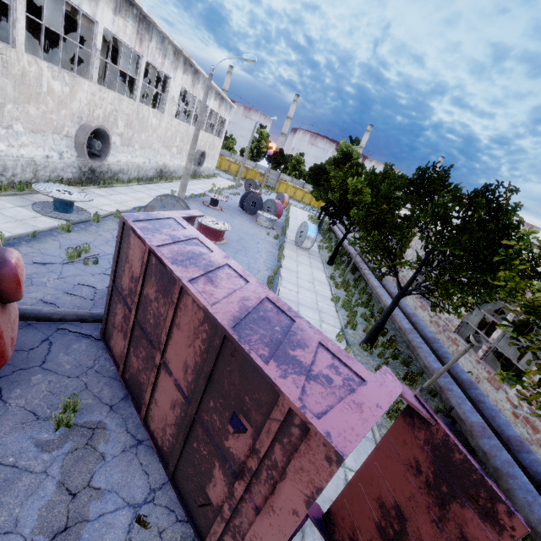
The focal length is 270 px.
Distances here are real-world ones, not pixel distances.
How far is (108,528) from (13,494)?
1.35 metres

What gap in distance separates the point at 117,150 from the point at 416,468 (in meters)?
21.4

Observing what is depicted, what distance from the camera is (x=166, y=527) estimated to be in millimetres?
3900

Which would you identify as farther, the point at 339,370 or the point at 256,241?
the point at 256,241

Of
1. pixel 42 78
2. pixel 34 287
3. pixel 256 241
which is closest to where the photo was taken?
pixel 34 287

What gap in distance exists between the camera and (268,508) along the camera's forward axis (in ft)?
9.50

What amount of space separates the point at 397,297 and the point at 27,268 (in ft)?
38.9

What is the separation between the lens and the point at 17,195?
38.1 feet

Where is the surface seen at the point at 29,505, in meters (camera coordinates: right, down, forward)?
(-3.21, 3.13, 3.60)

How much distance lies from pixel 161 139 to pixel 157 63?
5.45 m

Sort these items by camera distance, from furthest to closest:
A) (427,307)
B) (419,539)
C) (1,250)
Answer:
(427,307), (1,250), (419,539)

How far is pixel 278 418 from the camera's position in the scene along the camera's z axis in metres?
2.76

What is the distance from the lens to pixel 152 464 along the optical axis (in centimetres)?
454

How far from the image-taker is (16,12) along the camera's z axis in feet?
32.1

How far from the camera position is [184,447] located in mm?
4094

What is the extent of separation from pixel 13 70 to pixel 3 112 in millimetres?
1610

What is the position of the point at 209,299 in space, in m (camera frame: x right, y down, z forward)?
(-0.86, 0.41, 3.80)

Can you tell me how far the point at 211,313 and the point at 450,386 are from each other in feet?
26.4

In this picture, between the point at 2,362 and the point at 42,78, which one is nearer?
the point at 2,362

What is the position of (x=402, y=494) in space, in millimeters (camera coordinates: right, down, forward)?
(1676, 2844, 3428)

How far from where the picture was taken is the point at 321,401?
2.82 metres

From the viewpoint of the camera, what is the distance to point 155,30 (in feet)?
55.9

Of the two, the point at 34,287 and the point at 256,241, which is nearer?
the point at 34,287
